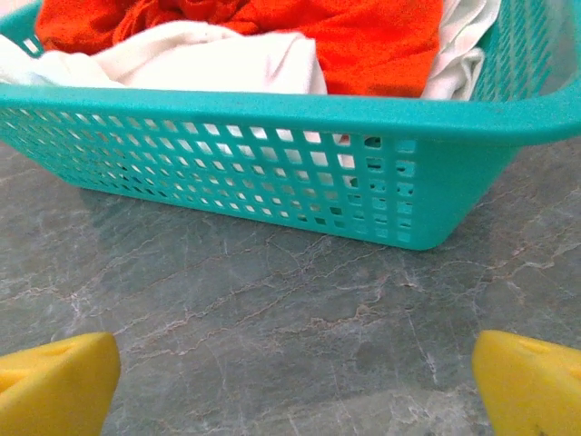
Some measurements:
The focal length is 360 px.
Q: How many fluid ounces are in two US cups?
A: Two US cups are 16 US fluid ounces.
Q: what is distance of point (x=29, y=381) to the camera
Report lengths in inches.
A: Roughly 2.6 inches.
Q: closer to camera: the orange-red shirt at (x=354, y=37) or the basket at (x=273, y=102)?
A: The basket.
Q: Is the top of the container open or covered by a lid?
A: Open, with no lid
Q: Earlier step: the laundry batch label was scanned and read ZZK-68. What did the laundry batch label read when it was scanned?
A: ZZK-68
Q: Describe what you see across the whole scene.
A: A teal plastic basket with a lattice of holes sits on a dark grey, veined surface, holding white and orange-red fabric. Two yellow gripper fingers show at the lower left and lower right edges.
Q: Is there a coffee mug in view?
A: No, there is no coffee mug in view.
